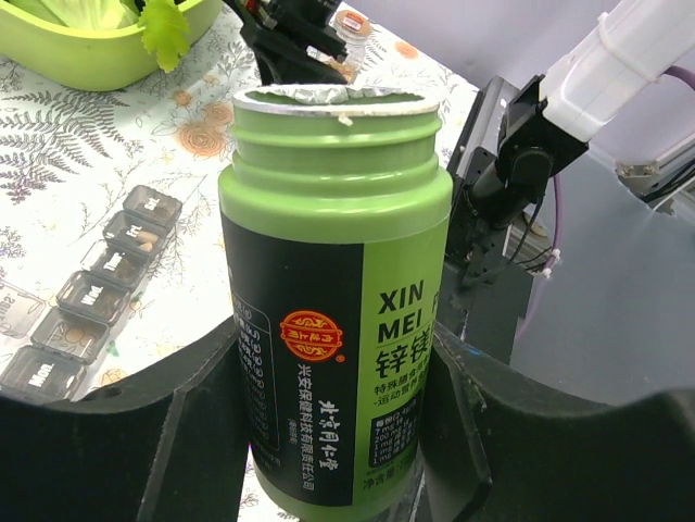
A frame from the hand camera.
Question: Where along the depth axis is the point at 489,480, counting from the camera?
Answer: 0.068 m

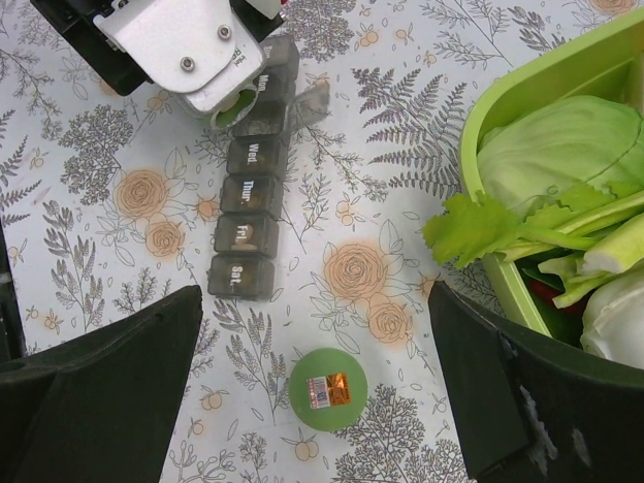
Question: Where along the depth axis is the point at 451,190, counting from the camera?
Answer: 0.296 m

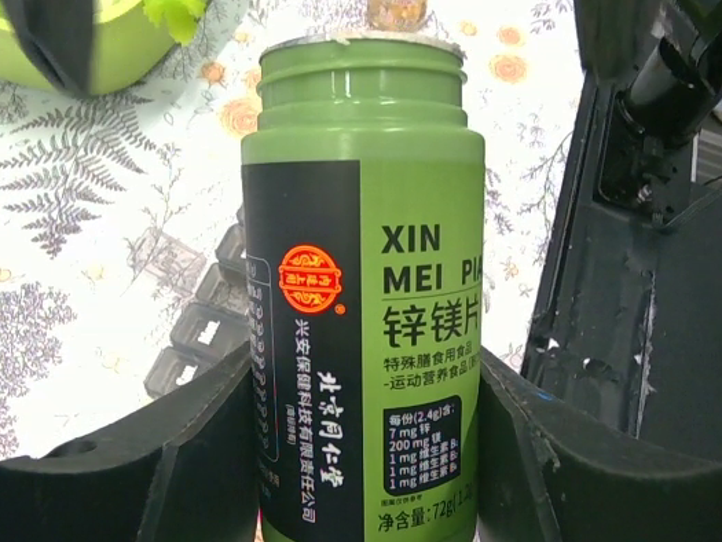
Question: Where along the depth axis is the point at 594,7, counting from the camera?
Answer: 0.090 m

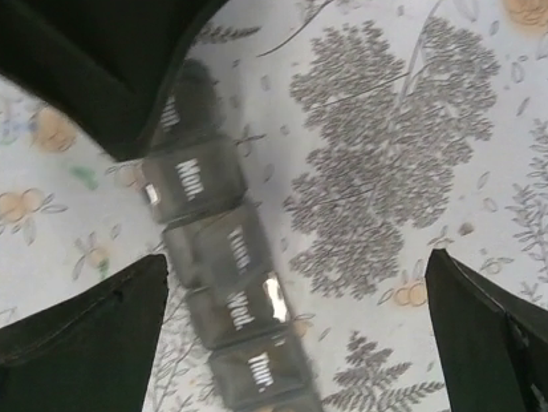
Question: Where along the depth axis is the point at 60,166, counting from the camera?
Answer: 0.225 m

